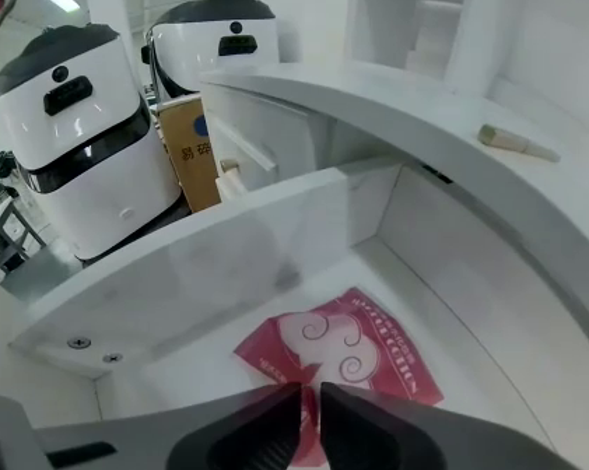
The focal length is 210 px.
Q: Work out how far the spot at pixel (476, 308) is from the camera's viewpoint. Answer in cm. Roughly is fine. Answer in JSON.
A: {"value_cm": 13}
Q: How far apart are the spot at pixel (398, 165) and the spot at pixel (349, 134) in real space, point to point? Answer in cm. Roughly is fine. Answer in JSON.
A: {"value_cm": 5}
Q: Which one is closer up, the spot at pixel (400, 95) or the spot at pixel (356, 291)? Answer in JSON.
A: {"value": "spot at pixel (400, 95)"}
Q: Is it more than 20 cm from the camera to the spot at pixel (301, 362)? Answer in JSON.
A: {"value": false}
